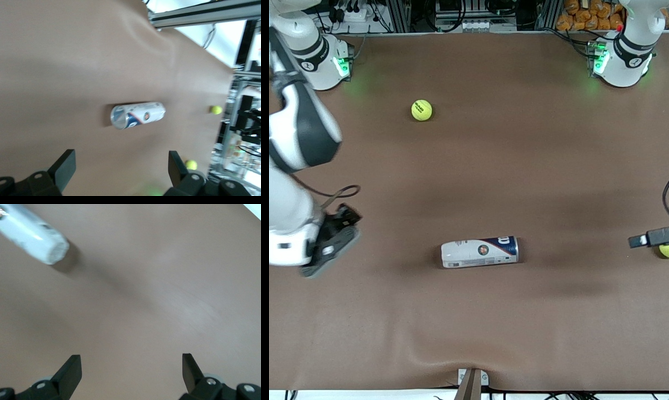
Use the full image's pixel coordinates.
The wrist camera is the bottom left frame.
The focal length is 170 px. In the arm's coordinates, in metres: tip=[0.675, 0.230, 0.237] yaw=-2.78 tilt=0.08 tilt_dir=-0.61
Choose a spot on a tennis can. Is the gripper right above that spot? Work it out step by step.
Tennis can: pixel (35, 231)
Going straight down, the gripper lands at: (142, 314)
Error right in the picture ≈ -0.187 m
Error up in the picture ≈ 0.166 m
Picture right, in the arm's axes = (cos(yaw), sin(yaw)) = (cos(-2.78), sin(-2.78)) = (-0.935, -0.354)
Picture up, in the arm's axes = (-sin(yaw), cos(yaw)) = (0.354, -0.935)
Move = error right * picture right + error up * picture up = -0.187 * (-0.935, -0.354) + 0.166 * (0.354, -0.935) = (0.234, -0.089) m
Goal = tip + move = (0.675, 0.230) + (0.234, -0.089) = (0.909, 0.141) m
Length of the move = sqrt(0.234^2 + (-0.089)^2) = 0.250 m
Lined up (within 0.02 m)? 0.250 >= 0.02, so no
